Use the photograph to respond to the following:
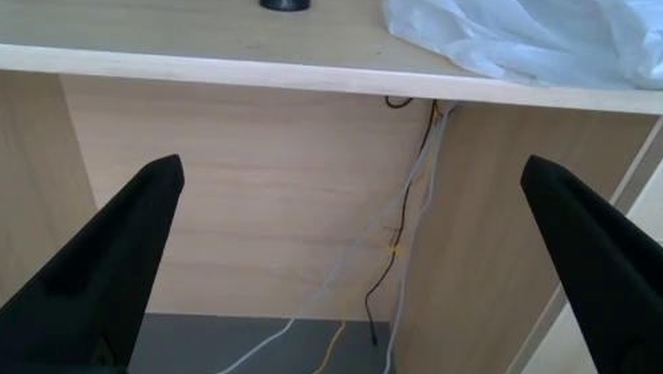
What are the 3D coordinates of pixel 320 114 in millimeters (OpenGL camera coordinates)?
(-21, 139, -852)

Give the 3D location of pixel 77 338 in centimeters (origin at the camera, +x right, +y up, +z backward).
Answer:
(-4.3, -2.5, -7.2)

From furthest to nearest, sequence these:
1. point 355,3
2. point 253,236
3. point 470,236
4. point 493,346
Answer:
point 253,236, point 470,236, point 493,346, point 355,3

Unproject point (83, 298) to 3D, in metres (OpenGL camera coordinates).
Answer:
(-0.045, -0.020, -0.079)

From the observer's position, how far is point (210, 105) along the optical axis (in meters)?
0.831

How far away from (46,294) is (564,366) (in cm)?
63.7

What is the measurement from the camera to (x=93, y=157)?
890 millimetres

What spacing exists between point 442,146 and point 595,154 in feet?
1.369

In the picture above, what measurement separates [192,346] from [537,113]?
1003 mm

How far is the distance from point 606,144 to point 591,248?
1.305 feet

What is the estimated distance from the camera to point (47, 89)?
755 mm

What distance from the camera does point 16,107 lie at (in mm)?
686

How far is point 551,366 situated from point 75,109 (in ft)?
2.941

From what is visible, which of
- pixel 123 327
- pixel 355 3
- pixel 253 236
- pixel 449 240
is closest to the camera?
pixel 123 327

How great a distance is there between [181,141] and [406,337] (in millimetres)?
682

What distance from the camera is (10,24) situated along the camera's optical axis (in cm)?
33.2

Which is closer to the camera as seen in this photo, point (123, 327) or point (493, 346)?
point (123, 327)

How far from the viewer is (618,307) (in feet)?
0.295

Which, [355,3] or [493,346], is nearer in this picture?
[355,3]

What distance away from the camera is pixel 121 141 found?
0.870 meters

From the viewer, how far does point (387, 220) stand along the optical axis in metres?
1.007

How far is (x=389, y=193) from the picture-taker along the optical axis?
966 millimetres

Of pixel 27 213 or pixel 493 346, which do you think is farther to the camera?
pixel 27 213
